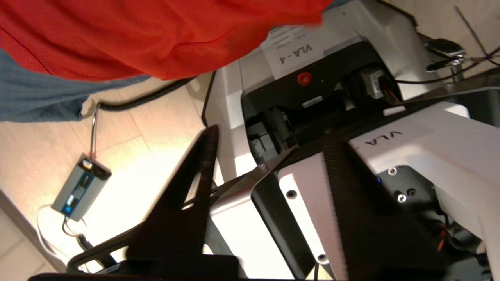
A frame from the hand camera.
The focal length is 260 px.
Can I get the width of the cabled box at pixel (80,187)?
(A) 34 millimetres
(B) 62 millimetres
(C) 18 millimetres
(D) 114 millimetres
D
